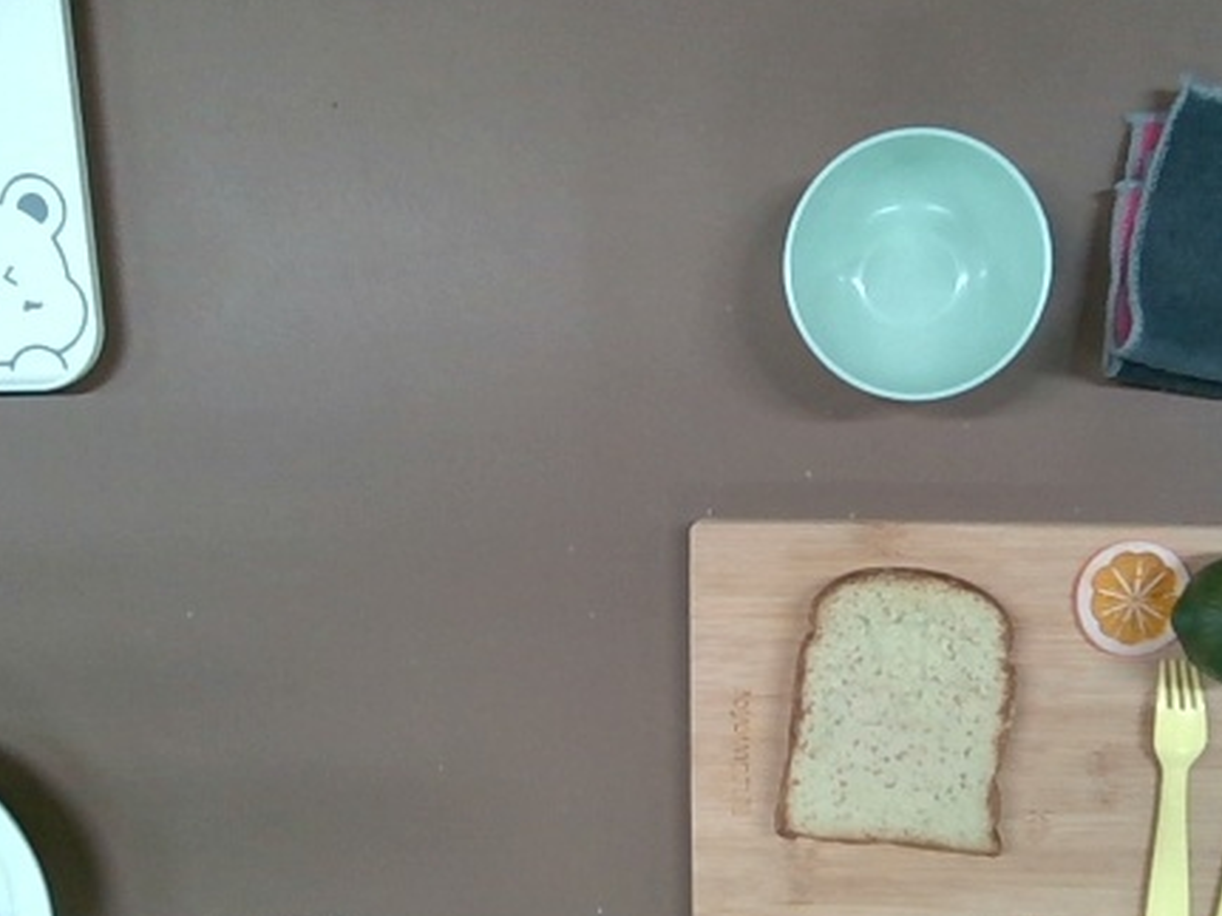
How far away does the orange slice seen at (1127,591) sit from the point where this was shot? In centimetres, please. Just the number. 54.3
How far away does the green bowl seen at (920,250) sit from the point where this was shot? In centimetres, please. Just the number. 53.3
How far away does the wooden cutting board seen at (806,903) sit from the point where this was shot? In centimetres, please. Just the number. 58.7
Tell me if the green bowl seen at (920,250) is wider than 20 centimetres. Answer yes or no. No
